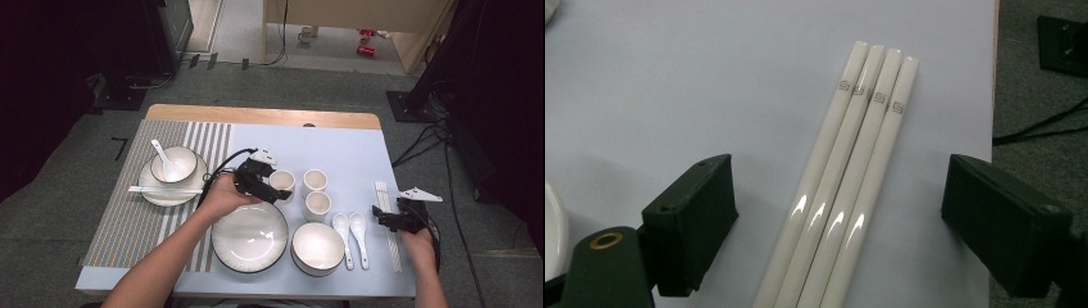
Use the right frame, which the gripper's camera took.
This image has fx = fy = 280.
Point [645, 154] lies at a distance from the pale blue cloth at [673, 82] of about 38mm.
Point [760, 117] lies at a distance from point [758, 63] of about 32mm.
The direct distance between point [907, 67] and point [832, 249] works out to 87mm.
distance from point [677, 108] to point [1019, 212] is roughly 129mm
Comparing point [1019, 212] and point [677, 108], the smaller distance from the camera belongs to point [1019, 212].
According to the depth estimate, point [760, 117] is 123mm from the camera.
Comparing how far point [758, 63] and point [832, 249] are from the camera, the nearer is point [832, 249].
